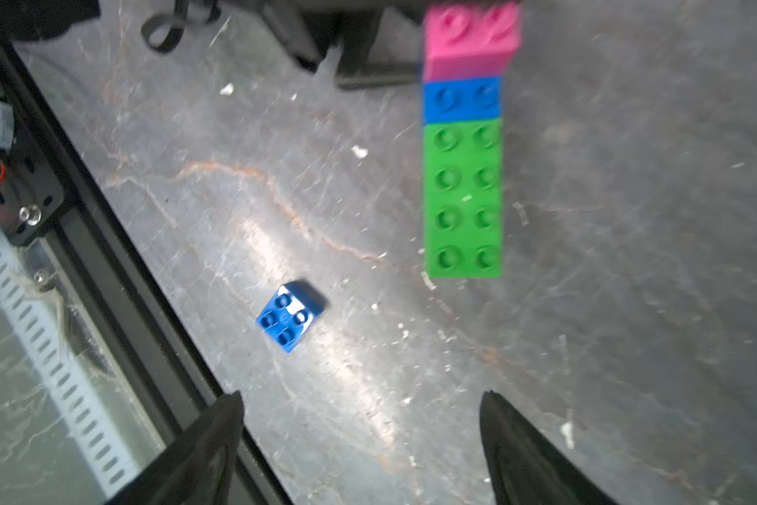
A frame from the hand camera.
Q1. Treated as a south-up map, would the pink brick @ <472, 36> lie to the south of the green brick @ <463, 146>?
A1. Yes

Q2. Would it be wrong to say the gripper is to the left of the blue toy block @ <463, 100> in the wrist camera image?
A2. No

